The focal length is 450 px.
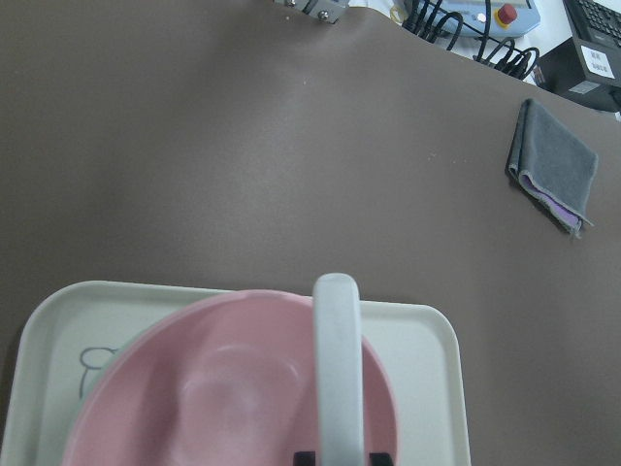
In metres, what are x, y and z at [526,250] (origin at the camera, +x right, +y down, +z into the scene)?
(0.224, 0.016, 0.469)

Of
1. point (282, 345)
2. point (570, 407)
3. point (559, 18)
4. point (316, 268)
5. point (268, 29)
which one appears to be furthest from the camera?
point (559, 18)

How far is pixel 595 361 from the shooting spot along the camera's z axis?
0.476 meters

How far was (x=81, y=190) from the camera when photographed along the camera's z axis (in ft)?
0.901

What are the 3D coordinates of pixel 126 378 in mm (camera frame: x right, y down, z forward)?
(-71, 55, 173)

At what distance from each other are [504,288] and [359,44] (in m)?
0.272

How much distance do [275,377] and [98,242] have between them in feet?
0.440

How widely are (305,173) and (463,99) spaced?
0.233 meters

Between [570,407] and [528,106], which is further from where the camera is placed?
[528,106]

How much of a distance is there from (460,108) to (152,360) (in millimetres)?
416

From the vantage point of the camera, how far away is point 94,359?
25.4 centimetres

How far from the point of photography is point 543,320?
453 mm

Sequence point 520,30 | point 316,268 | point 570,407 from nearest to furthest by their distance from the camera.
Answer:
point 316,268, point 570,407, point 520,30

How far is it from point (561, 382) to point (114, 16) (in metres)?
0.500

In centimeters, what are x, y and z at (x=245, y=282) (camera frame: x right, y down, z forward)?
(-4.5, 3.2, 31.0)

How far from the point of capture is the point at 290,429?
24.0cm

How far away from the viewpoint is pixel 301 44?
0.391 metres

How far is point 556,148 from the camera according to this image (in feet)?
1.744

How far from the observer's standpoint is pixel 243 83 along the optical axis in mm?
353

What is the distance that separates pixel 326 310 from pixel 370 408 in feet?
0.295

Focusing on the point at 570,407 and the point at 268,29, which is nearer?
the point at 268,29

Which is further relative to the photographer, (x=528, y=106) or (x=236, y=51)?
(x=528, y=106)

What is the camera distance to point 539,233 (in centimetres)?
48.7
